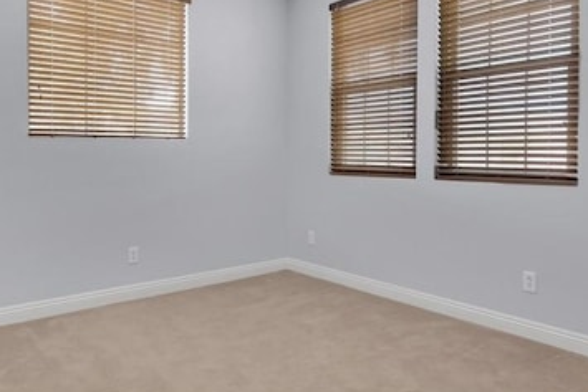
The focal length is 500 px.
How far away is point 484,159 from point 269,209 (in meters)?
2.01

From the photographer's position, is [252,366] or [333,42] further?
[333,42]

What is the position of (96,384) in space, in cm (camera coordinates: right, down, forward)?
(-93, 88, 238)

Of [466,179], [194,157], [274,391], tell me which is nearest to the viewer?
[274,391]

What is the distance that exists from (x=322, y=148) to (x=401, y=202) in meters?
0.96

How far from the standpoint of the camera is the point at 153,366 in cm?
260

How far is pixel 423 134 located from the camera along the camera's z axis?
142 inches

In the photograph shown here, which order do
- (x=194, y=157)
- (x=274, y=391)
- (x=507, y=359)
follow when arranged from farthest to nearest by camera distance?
(x=194, y=157) > (x=507, y=359) > (x=274, y=391)

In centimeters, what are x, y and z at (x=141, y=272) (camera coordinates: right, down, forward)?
(-117, 57, 380)

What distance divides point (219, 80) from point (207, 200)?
1023 millimetres

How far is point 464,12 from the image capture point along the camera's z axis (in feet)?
10.9

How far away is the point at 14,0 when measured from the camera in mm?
3013

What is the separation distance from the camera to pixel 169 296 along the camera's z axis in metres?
3.85

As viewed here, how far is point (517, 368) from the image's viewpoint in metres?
2.70

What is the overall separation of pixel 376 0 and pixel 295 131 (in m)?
1.36

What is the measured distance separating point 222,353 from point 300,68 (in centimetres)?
271

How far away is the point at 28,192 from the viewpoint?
3185 millimetres

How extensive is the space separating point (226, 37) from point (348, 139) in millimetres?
1361

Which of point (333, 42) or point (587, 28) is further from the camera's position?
point (333, 42)

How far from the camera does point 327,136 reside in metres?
4.38

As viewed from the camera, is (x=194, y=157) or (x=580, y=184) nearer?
(x=580, y=184)

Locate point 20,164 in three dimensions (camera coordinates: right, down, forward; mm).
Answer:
(-1768, -206, 3133)

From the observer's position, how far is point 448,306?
11.5ft
